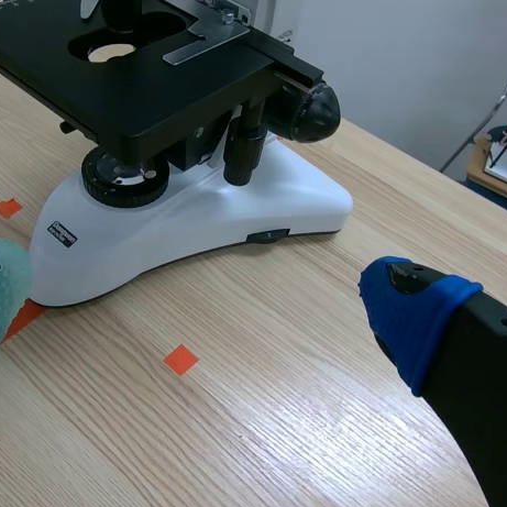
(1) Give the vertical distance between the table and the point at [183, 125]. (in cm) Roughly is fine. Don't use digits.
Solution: Eighteen centimetres
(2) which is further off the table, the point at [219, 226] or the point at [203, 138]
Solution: The point at [203, 138]
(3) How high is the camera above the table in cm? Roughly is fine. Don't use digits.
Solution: Thirty-one centimetres
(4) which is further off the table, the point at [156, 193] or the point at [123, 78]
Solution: The point at [123, 78]
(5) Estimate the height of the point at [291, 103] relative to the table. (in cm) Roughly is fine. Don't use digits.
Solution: Fifteen centimetres
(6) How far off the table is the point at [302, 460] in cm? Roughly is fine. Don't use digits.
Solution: Zero centimetres
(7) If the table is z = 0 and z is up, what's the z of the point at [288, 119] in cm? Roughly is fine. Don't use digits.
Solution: Fourteen centimetres
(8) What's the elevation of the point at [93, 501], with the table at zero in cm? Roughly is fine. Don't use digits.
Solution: Zero centimetres
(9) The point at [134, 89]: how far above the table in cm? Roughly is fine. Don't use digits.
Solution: Nineteen centimetres
